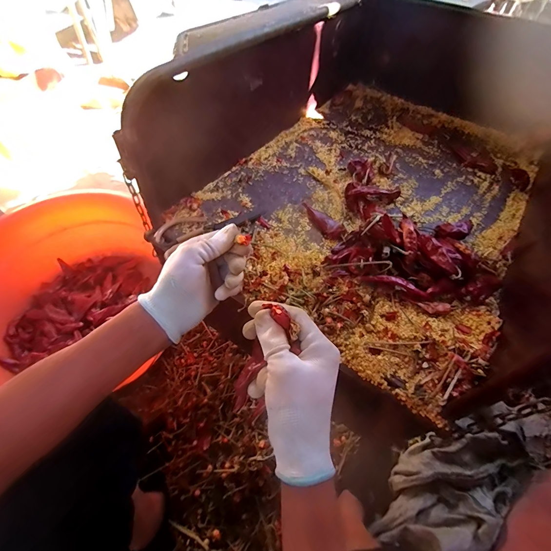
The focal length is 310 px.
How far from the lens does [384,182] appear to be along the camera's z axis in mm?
630

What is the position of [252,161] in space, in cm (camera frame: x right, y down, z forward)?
(-4.8, -24.4, 65.0)

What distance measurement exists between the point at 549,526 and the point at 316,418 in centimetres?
57.0

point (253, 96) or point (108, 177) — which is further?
point (108, 177)

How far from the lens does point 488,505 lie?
1.994 ft

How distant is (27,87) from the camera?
42.61 inches

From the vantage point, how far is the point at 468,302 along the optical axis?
44.0 centimetres

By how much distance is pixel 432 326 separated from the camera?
414 millimetres

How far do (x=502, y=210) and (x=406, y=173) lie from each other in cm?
19.4

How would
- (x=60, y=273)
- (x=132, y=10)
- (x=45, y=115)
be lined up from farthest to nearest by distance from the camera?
(x=132, y=10) > (x=45, y=115) > (x=60, y=273)

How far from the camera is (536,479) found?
65.8cm

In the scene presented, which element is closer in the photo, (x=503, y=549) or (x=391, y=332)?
(x=391, y=332)

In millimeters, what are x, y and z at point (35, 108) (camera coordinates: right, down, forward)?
(-892, -621, 1133)

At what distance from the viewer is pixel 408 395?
0.376 metres

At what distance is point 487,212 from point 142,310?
63.2cm

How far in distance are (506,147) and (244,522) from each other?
1.017 m

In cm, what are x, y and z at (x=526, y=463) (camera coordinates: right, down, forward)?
(57.8, 43.3, 70.2)

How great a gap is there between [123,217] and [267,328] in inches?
32.16

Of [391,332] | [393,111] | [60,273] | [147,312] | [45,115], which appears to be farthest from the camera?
[45,115]

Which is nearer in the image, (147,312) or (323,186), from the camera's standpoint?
(147,312)

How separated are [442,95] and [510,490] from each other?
97.0cm

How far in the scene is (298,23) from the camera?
1.806 ft

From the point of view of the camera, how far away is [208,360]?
778 millimetres
